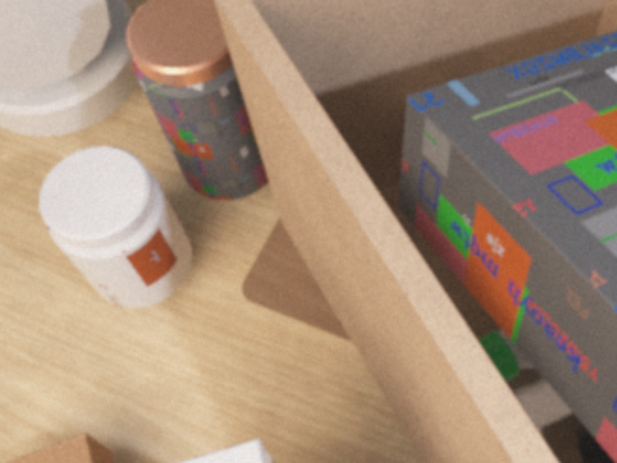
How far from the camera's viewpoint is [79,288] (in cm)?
58.2

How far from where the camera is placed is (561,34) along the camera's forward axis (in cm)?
53.7

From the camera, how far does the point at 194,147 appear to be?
0.539 m

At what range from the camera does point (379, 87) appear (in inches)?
19.29

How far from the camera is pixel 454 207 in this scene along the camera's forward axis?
333 mm

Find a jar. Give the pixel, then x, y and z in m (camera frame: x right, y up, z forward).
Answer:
(196, 93), at (-0.063, 0.080, 0.492)

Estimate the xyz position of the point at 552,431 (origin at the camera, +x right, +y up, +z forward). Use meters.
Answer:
(0.149, -0.123, 0.490)

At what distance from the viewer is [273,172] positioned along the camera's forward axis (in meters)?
0.497

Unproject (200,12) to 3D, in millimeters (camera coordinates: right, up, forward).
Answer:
(-61, 127, 497)

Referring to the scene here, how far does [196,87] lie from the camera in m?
0.491

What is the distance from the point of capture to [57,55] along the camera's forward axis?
0.592m
